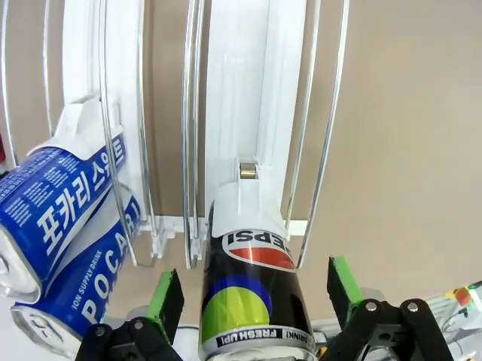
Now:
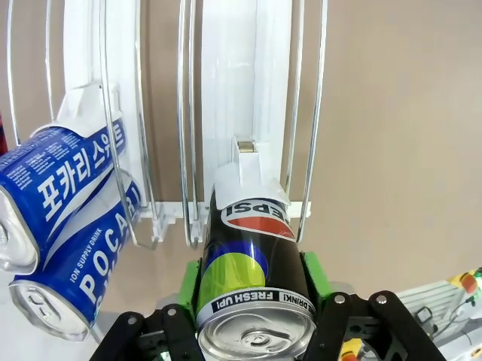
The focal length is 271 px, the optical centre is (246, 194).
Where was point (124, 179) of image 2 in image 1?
[124, 195]
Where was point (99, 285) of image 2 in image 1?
[100, 308]
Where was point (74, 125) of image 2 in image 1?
[73, 145]
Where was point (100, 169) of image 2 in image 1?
[100, 191]
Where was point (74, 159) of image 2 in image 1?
[74, 184]
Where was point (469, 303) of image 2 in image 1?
[462, 314]
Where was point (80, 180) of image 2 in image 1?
[80, 206]
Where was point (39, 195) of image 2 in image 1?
[39, 230]
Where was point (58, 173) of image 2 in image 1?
[57, 203]
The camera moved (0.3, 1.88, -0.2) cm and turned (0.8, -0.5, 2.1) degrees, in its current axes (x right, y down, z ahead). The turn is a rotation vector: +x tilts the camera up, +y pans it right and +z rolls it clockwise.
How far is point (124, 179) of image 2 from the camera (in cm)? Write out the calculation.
Same point in image 1: (124, 195)
Lens distortion: too large to triangulate
Depth ≈ 20.8 cm
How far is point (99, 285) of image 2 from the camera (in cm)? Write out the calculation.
Same point in image 1: (100, 308)
Lens distortion: too large to triangulate
Depth ≈ 13.3 cm
